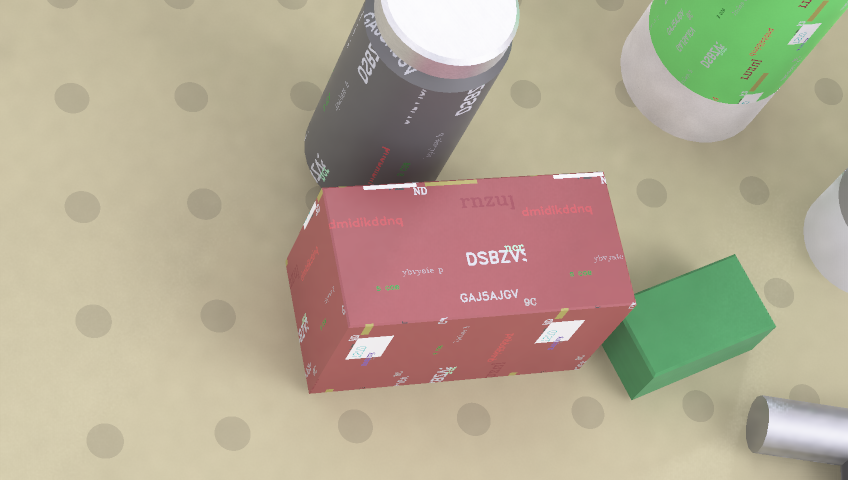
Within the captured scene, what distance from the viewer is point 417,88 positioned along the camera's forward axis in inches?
33.63

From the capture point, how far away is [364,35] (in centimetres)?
86.0

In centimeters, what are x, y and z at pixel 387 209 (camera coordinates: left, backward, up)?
(1.5, -87.7, 1.3)

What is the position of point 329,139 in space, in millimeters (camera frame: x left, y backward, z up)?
(42, -926, 45)

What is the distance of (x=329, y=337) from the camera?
2.879ft

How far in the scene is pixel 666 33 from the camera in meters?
0.984

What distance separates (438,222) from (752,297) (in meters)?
0.171

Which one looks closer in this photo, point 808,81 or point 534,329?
point 534,329

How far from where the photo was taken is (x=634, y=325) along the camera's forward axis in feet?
3.080

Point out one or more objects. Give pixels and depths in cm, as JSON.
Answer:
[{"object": "block", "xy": [687, 327], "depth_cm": 94.6}]

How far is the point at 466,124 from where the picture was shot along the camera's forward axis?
90.1 centimetres

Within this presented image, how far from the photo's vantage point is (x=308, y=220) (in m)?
0.897

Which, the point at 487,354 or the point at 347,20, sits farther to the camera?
the point at 347,20

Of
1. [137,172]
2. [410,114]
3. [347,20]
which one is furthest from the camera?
[347,20]

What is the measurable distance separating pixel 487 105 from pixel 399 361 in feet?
0.541

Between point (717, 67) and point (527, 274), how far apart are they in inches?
6.32

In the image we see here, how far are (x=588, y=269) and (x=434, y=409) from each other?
0.100 meters

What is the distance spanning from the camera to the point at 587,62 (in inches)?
40.65
